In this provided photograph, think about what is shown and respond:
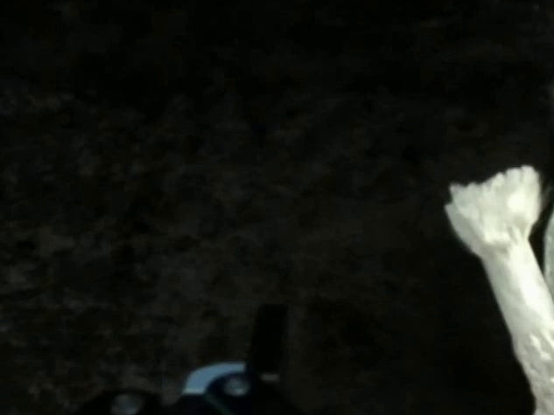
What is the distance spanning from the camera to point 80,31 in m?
0.182

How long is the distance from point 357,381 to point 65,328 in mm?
85

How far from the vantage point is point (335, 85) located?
17.0cm

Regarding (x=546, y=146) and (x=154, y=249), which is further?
(x=154, y=249)

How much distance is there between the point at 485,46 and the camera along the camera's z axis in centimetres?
16.3

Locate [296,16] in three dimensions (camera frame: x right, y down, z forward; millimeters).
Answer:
(5, -50, 171)

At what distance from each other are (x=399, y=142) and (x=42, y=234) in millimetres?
104

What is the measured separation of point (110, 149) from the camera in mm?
182

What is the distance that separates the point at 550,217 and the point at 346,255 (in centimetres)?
5.3

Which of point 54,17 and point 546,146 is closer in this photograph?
point 546,146

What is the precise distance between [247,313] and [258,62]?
0.068 meters

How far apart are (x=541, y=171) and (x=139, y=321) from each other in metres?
0.117

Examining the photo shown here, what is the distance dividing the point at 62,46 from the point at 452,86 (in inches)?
4.16

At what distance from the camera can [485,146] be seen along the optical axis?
0.164 metres

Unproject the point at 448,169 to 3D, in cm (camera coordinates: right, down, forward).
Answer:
(4.5, -1.0, 16.6)

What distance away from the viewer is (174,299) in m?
0.182

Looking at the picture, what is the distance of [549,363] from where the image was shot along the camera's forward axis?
0.484 feet

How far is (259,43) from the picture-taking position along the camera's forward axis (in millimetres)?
173

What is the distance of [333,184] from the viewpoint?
6.75 inches

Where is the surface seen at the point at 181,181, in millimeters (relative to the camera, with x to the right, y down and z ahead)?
(-26, -7, 179)
